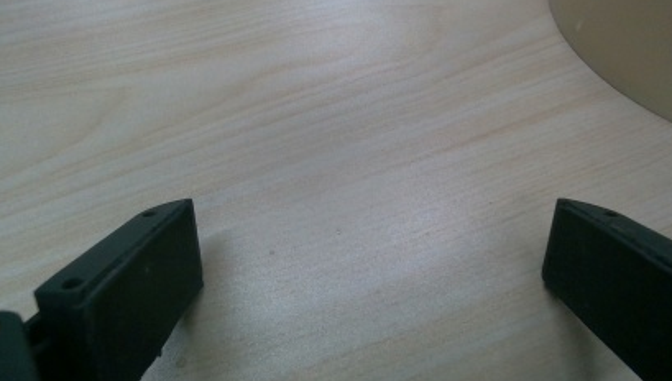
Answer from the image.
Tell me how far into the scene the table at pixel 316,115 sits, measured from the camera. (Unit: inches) 5.1 inches
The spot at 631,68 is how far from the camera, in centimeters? 12.7 centimeters
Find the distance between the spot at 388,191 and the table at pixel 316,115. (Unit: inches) 1.5 inches
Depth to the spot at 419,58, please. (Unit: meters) 0.141 meters
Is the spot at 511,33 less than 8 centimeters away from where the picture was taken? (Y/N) N
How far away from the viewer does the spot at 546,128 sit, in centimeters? 12.7 centimeters
